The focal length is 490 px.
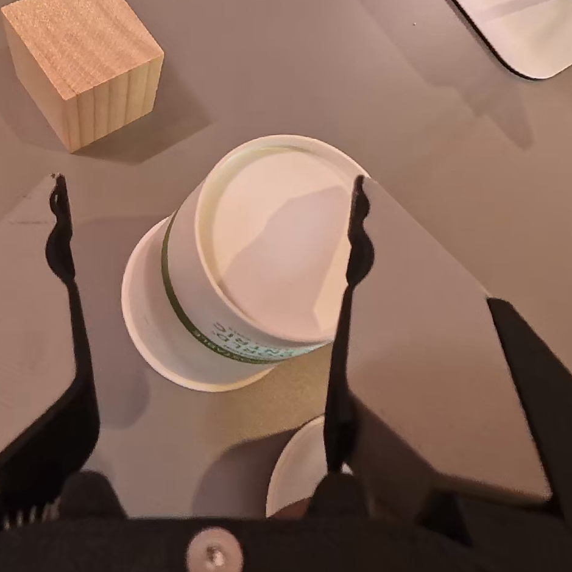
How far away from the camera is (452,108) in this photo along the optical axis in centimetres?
32.1

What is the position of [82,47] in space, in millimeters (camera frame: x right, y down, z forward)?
(-87, -103, 186)

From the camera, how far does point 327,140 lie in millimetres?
282

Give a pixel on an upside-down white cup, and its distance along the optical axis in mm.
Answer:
[234, 270], 136 mm

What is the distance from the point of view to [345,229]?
15.2 cm

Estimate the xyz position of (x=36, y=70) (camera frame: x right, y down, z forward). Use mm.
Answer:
(-109, -94, 188)

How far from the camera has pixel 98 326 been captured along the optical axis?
0.717ft

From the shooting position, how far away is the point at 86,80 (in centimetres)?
18.4

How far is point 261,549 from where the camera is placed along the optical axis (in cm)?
5.5

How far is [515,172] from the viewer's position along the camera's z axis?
1.077ft

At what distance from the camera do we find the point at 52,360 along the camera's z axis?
0.240ft
